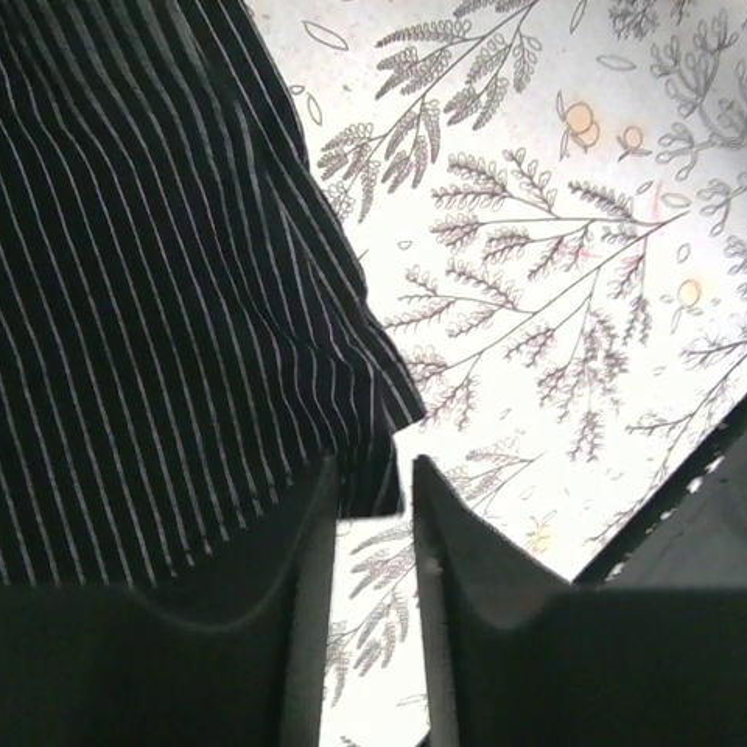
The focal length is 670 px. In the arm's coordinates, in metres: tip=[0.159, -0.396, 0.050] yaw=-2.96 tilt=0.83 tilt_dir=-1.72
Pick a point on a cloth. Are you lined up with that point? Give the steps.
Cloth: pixel (55, 341)
Spot straight below the gripper: (329, 434)
Gap right in the picture ~ -0.069 m
Gap up in the picture ~ 0.027 m
Picture right, in the arm's axes = (cos(yaw), sin(yaw)) = (cos(-2.96), sin(-2.96)) = (-0.984, -0.181)
Picture up, in the arm's axes = (-sin(yaw), cos(yaw)) = (0.181, -0.984)
Move = gap right * picture right + gap up * picture up = -0.069 * (-0.984, -0.181) + 0.027 * (0.181, -0.984) = (0.073, -0.014) m
Goal = tip + move = (0.159, -0.396) + (0.073, -0.014) = (0.232, -0.410) m
Distance to move = sqrt(0.073**2 + (-0.014)**2) = 0.074 m
Lined up (within 0.02 m)? 0.074 >= 0.02, so no
